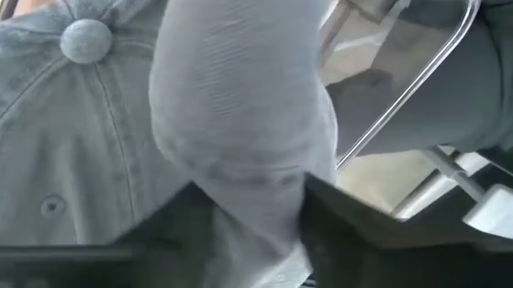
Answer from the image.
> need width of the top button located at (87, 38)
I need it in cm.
1.8cm
